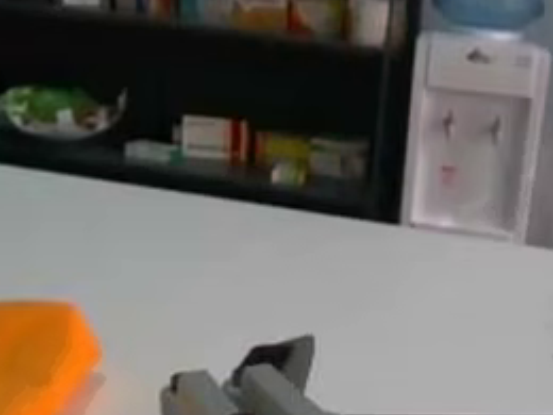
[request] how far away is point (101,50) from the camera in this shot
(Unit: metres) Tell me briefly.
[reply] Maybe 2.16 m.
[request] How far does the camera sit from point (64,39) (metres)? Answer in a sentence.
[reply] I'd say 2.19 m.
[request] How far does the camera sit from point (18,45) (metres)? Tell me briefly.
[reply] Around 2.25 m.
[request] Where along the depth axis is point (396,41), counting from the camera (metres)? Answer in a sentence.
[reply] I'd estimate 1.69 m.
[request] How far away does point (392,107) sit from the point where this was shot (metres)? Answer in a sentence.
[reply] I'd say 1.84 m.
